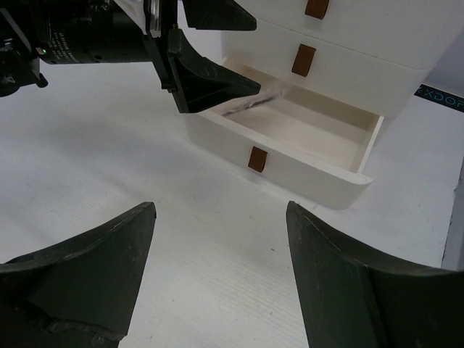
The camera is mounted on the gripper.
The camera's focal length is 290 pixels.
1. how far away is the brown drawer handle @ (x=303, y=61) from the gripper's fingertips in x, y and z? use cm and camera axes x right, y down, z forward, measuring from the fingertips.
(9.4, -16.2, 20.1)
